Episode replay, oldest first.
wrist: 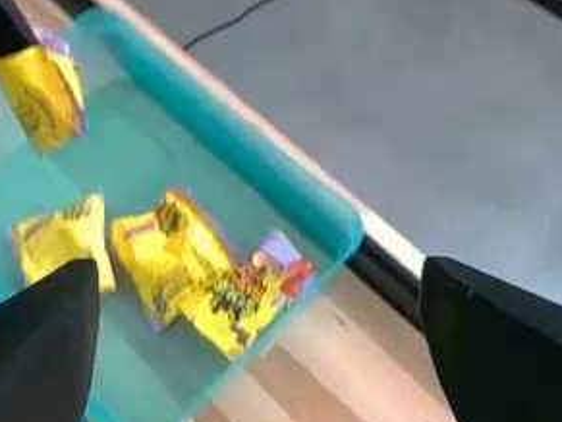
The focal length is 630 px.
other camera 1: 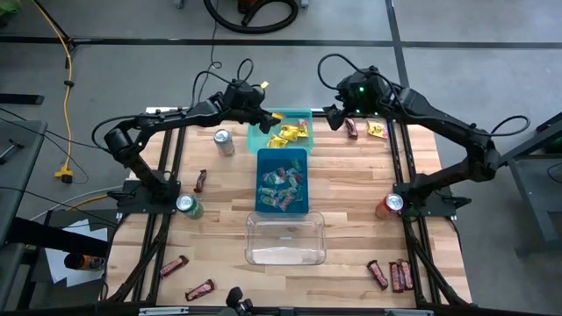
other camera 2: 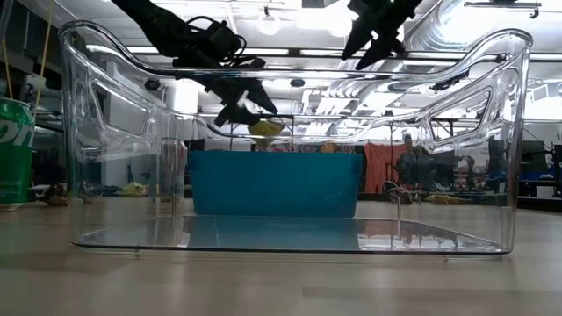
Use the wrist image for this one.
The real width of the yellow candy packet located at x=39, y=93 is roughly 3.6 centimetres.
